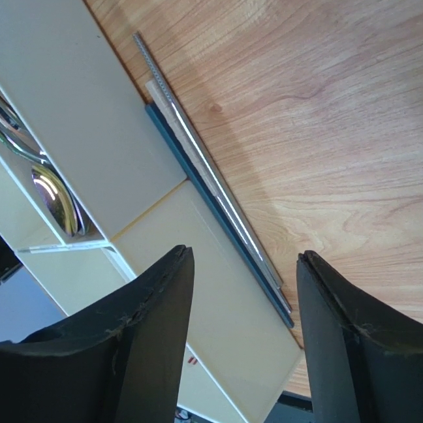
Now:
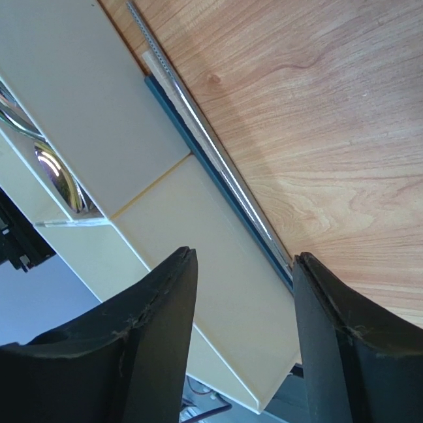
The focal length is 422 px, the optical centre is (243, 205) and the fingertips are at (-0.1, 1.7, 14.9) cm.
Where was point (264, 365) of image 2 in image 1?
[254, 390]
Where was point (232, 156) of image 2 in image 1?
[229, 181]
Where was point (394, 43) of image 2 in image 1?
[391, 78]
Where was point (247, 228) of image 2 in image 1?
[240, 252]
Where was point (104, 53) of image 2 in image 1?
[108, 81]
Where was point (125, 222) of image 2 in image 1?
[124, 244]
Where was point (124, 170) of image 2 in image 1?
[124, 193]
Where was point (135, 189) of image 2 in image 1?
[134, 212]
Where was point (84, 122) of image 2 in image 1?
[87, 146]
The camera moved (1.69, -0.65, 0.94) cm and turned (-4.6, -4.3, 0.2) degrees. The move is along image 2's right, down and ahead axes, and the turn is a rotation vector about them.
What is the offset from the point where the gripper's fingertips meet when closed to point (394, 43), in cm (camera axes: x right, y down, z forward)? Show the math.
Same point in image 1: (391, 78)
Lens distortion: small
Corrected for the turn = (391, 78) rotated by (4.6, 4.3, -0.2) degrees = (432, 35)
Disparity in x = 432 - 394 = 38 px
Pixels from centre = 432 - 243 = 189 px
Depth = (focal length * move right - pixels from centre * move ahead) / disparity = (422 * 1.69 - 189 * 0.94) / 38 = (713.18 - 177.66) / 38 = 535.52 / 38 = 14.1 cm
Right of the camera = (x - centre x) * depth / focal length = (394 - 243) * 14.1 / 422 = 5.0 cm
Down from the camera = (y - centre y) * depth / focal length = (43 - 205) * 14.1 / 422 = -5.4 cm
From the fingertips = (right, down, depth) - fingertips = (5.0, -5.4, 14.1) - (-0.1, 1.7, 14.9) = (5.1, -7.1, -0.8) cm
Between the fingers? no
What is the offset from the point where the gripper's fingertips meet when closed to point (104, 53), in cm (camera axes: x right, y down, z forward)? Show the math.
Same point in image 1: (108, 81)
Lens distortion: small
Corrected for the turn = (108, 81) rotated by (4.6, 4.3, -0.2) degrees = (139, 47)
Disparity in x = 139 - 104 = 35 px
Pixels from centre = 139 - 243 = -104 px
Depth = (focal length * move right - pixels from centre * move ahead) / disparity = (422 * 1.69 - (-104) * 0.94) / 35 = (713.18 - (-97.76)) / 35 = 810.94 / 35 = 23.2 cm
Right of the camera = (x - centre x) * depth / focal length = (104 - 243) * 23.2 / 422 = -7.6 cm
Down from the camera = (y - centre y) * depth / focal length = (53 - 205) * 23.2 / 422 = -8.4 cm
From the fingertips = (right, down, depth) - fingertips = (-7.6, -8.4, 23.2) - (-0.1, 1.7, 14.9) = (-7.5, -10.1, 8.3) cm
Between the fingers? no
